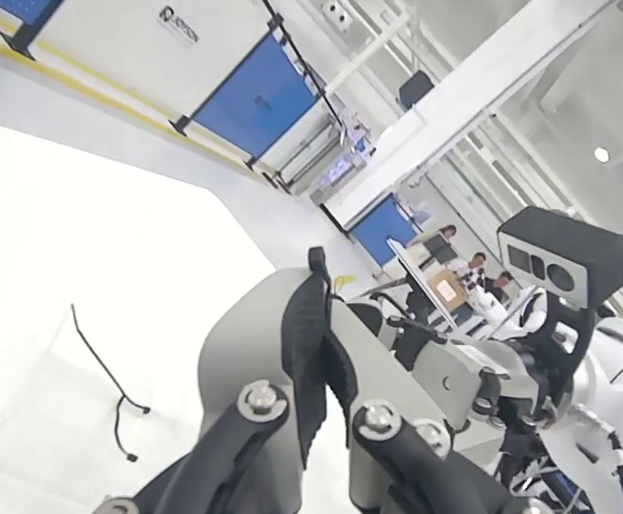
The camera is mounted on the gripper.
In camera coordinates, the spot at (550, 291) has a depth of 24.8cm.
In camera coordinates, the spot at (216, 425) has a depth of 8.1cm.
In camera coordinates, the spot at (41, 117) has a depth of 199.1cm.
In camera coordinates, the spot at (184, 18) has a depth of 274.2cm.
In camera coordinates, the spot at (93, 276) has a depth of 38.1cm.
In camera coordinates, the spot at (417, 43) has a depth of 531.4cm.
